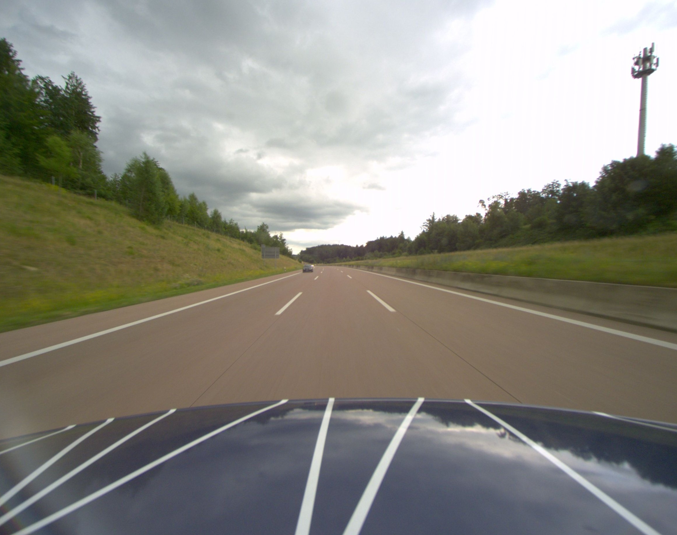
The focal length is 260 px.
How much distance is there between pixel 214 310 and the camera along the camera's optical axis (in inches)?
388

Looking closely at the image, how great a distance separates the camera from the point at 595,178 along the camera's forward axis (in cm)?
5415

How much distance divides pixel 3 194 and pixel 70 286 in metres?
14.6

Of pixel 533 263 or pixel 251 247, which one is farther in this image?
pixel 251 247

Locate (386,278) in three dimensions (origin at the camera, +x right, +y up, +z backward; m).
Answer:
(4.39, -1.01, -24.65)

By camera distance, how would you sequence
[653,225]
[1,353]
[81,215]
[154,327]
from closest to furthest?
[1,353] → [154,327] → [81,215] → [653,225]

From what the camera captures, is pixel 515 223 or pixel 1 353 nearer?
pixel 1 353

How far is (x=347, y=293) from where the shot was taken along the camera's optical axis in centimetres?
1373

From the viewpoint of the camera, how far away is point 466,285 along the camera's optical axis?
43.4ft

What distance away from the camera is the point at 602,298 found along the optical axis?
21.8ft

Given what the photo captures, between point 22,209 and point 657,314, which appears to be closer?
point 657,314

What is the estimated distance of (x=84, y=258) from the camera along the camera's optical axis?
17203 millimetres

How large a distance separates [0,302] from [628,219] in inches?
2678

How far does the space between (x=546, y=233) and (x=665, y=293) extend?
6569 cm

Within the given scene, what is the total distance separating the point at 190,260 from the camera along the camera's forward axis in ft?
98.0

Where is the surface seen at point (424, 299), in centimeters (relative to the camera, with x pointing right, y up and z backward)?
(346, -131, -1090)

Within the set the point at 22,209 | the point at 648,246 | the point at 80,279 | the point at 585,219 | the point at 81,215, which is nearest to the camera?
the point at 80,279

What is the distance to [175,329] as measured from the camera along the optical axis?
705 centimetres

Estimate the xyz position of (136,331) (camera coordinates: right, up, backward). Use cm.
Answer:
(-541, -171, -693)

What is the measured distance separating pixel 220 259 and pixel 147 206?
11788 millimetres

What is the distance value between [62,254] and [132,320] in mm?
13362

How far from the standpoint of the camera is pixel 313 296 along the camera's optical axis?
42.8 feet

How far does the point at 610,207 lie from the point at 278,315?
56771 mm
